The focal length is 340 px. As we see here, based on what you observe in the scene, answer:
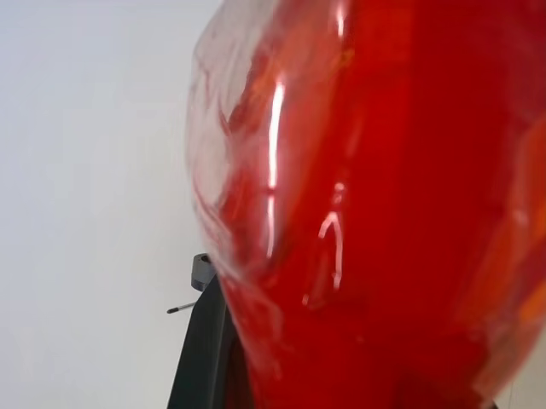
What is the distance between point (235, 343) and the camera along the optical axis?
67mm

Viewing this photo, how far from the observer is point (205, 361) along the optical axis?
0.06 metres

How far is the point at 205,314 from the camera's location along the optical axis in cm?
7.0

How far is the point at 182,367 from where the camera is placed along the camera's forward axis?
0.06 m

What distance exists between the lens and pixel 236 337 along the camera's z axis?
68 millimetres
